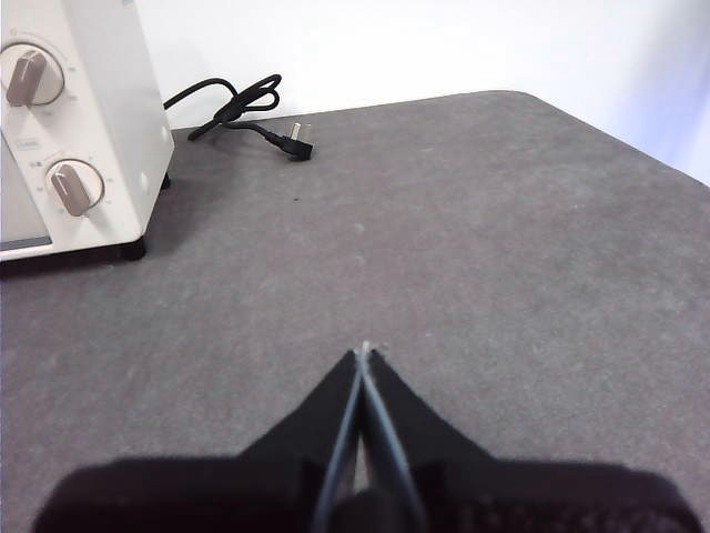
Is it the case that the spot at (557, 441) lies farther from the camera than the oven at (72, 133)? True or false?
false
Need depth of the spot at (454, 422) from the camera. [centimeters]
26.2 centimeters
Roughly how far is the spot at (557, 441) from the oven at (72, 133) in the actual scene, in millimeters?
349 millimeters
